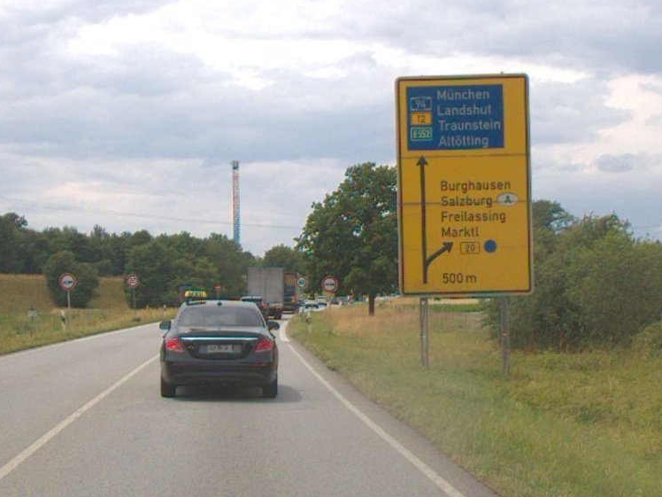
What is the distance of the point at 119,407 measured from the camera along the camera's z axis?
66.7 ft

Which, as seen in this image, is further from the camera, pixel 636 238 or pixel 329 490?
pixel 636 238

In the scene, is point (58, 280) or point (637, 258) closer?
point (637, 258)

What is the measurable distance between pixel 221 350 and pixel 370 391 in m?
3.41

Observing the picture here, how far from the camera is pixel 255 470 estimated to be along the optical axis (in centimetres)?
1287

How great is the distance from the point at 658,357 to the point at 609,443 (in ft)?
52.8

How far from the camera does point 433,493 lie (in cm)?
1154

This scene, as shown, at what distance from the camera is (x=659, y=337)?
1330 inches

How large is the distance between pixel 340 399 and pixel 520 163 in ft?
38.7

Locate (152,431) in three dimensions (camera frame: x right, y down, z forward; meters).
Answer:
(-2.11, 2.06, 16.73)

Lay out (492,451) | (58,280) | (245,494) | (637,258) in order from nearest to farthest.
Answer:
(245,494), (492,451), (637,258), (58,280)

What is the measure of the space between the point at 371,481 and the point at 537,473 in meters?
1.44

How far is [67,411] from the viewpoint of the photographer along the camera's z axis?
1948 cm

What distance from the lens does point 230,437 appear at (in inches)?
630

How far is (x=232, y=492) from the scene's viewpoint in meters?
11.4

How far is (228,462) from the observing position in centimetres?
1350

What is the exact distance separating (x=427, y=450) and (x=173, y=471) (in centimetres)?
312

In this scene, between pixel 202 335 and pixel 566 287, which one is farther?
pixel 566 287

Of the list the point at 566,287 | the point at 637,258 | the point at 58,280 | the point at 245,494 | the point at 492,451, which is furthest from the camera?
the point at 58,280

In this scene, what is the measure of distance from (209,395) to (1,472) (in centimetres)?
1032

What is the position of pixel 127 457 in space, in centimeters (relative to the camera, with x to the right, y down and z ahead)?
(-200, 196, 1397)

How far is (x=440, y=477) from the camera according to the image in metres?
12.6

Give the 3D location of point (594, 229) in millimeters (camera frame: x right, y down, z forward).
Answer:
(7434, -498, 40990)
